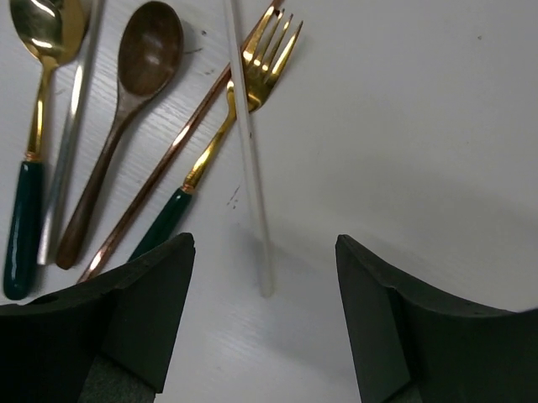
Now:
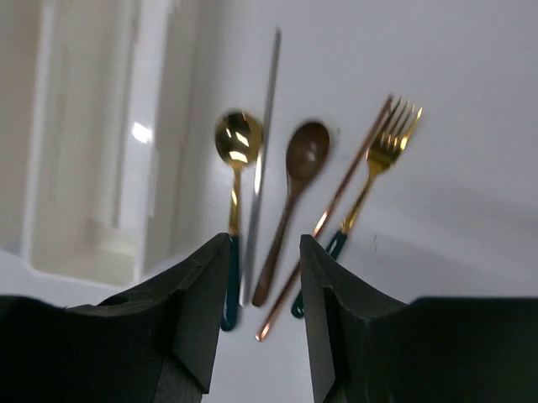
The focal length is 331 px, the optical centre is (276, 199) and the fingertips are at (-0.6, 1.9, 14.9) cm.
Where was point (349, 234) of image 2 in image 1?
[195, 193]
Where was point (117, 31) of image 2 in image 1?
out of view
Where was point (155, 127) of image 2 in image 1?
out of view
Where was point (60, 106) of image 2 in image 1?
out of view
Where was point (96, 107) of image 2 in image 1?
out of view
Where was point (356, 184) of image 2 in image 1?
[212, 121]
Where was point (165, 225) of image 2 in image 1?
out of view
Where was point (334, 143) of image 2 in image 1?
[190, 50]
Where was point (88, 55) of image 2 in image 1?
out of view
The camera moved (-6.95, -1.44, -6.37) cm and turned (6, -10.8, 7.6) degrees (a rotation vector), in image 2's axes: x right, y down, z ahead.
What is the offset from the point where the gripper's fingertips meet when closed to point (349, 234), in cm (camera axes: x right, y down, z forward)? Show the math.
Same point in image 1: (195, 193)
Lens distortion: small
Without the rotation = (195, 193) rotated by (-6, 10.8, -7.6) degrees = (261, 234)
Disparity in x = 261 - 349 = -88 px
Pixels from centre = 261 - 276 = -15 px
Depth = (focal length * move right - pixels from centre * move ahead) / disparity = (331 * (-6.95) - (-15) * (-6.37)) / (-88) = (-2300.45 - 95.55) / (-88) = -2396 / (-88) = 27.2 cm
Right of the camera = (x - centre x) * depth / focal length = (349 - 276) * 27.2 / 331 = 6.0 cm
Down from the camera = (y - centre y) * depth / focal length = (234 - 199) * 27.2 / 331 = 2.9 cm
From the fingertips = (right, down, depth) - fingertips = (6.0, 2.9, 27.2) - (-0.6, 1.9, 14.9) = (6.6, 1.0, 12.3) cm
Between the fingers? no
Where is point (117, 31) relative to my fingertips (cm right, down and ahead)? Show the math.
Same point in image 1: out of view, so can't triangulate
Estimated depth ~ 27.8 cm
Right of the camera ~ -13.6 cm
Down from the camera ~ -14.3 cm
From the fingertips = (right, down, depth) - fingertips = (-13.6, -14.3, 27.8) - (-0.6, 1.9, 14.9) = (-13.0, -16.2, 12.9) cm
Between the fingers? no
